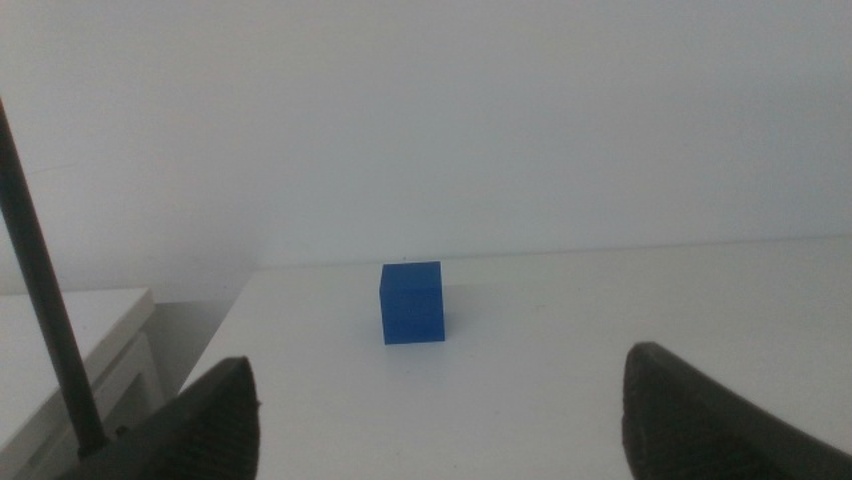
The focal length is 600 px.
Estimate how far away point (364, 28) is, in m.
0.572
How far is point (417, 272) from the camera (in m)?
0.516
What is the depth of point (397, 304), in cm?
49.4
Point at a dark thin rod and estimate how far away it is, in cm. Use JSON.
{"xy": [48, 294], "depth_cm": 40.4}
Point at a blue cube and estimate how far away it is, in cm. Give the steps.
Location: (412, 300)
Endpoints: (409, 262), (413, 341)
Size in pixels = √((413 - 409)² + (341 - 262)²) = 79 px
True size ≈ 6.8 cm
Distance from the camera = focal length × true size / size in pixels = 600 × 6.8 / 79 = 51.6 cm
